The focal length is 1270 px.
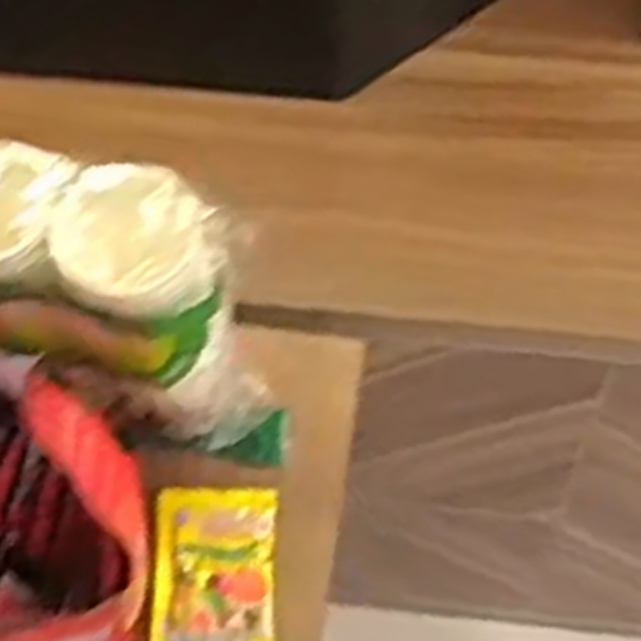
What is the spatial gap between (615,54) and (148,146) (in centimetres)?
32.2

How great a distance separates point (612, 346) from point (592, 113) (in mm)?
162

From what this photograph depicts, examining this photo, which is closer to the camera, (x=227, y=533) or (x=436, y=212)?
(x=227, y=533)

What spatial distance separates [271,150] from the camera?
2.850 feet

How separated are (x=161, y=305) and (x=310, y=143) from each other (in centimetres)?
29.2

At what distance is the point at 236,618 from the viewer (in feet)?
2.311

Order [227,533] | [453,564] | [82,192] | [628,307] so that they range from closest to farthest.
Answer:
[82,192] → [227,533] → [628,307] → [453,564]

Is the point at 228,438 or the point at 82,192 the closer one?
the point at 82,192

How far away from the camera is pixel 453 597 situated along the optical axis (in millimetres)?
1362

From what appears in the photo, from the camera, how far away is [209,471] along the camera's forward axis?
2.459 ft

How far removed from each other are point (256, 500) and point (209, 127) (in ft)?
0.890

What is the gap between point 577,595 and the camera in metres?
1.303

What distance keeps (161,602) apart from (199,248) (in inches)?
8.82

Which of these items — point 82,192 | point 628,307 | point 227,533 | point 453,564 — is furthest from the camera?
point 453,564

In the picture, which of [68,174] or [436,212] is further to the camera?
[436,212]

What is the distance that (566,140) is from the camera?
0.854m

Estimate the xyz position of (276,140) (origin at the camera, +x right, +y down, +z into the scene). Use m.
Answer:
(-0.030, -0.122, 0.869)

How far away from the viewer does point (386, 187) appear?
86.1cm

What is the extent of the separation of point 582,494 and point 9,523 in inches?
21.47

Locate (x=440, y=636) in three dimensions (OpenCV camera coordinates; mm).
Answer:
(136, 359, 1425)

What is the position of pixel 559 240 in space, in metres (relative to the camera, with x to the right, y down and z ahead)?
(0.158, -0.053, 0.837)

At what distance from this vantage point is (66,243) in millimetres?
599

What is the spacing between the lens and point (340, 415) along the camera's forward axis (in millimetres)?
777
